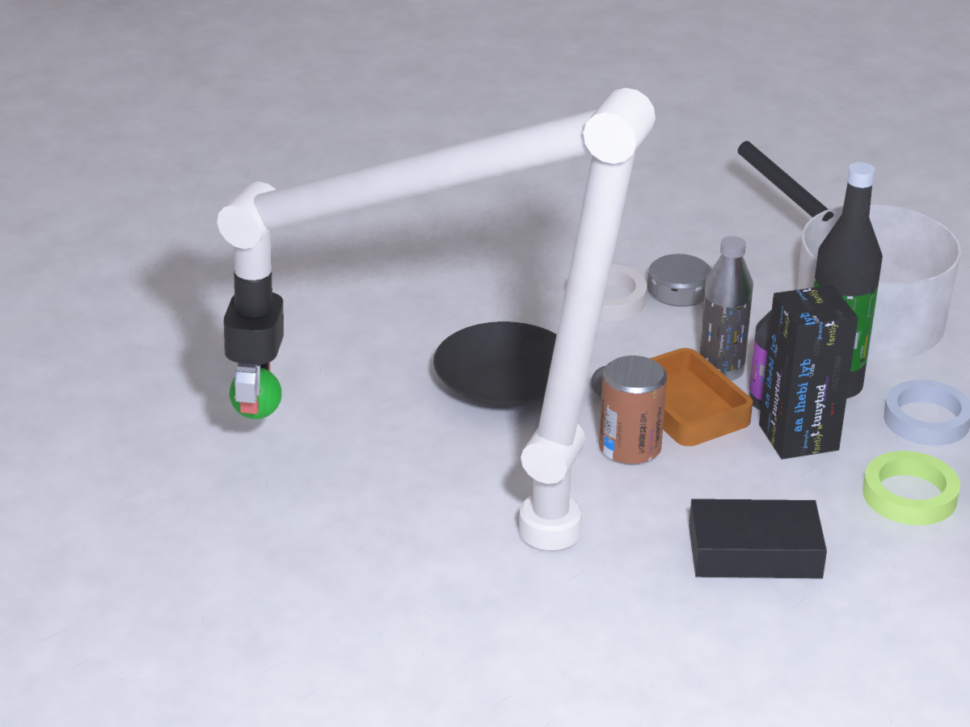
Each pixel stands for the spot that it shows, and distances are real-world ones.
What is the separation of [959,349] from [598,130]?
0.839 metres

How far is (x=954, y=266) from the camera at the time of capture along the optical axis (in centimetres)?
237.5

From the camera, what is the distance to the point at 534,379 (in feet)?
7.732

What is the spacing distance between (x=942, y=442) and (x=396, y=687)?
75.7 centimetres

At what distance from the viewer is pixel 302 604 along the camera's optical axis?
2.015 meters

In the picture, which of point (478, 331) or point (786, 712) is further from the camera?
point (478, 331)

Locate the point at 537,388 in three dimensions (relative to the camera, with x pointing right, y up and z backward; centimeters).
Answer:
(6.4, -3.1, -234.0)

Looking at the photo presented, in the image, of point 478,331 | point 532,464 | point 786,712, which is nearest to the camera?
point 786,712

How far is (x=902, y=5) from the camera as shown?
10.882 ft

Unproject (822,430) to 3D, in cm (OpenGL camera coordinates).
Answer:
(39.5, -7.8, -222.3)

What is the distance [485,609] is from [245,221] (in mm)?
484

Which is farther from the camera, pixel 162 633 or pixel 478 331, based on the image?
pixel 478 331

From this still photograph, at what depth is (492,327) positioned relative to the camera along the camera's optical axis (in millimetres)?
2408

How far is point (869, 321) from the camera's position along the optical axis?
2.285 meters

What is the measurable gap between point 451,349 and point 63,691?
2.289 feet

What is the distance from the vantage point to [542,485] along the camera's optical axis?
2.058 metres

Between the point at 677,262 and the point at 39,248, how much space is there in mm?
873

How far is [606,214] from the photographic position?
184.4 cm

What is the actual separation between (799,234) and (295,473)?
0.862 m

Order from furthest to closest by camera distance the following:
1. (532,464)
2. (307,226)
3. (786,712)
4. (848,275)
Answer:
(307,226), (848,275), (532,464), (786,712)

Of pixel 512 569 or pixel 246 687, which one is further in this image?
pixel 512 569

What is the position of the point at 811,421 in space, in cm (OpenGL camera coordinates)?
(38.0, -6.7, -221.1)

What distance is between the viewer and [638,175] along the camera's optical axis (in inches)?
110.20
